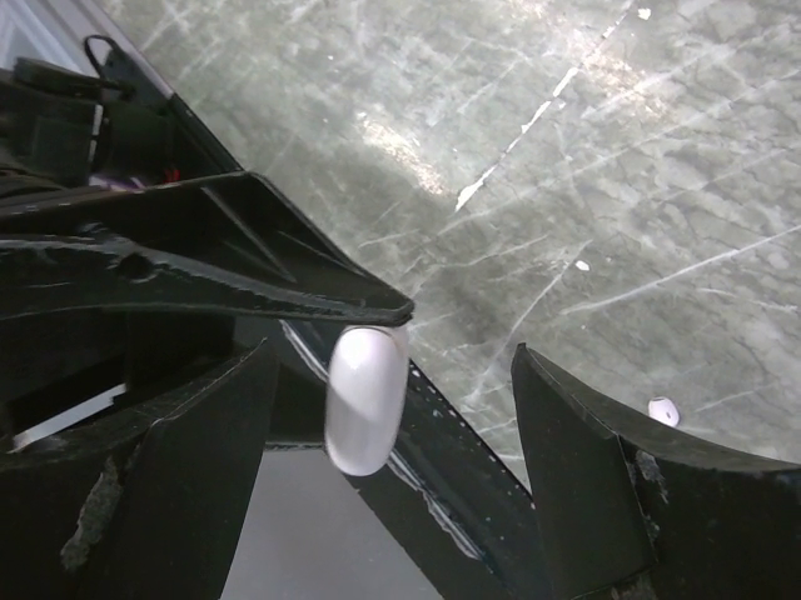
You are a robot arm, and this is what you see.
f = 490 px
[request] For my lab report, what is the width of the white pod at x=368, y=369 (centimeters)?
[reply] approximately 2.5 cm
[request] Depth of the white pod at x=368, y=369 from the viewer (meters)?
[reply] approximately 0.149 m
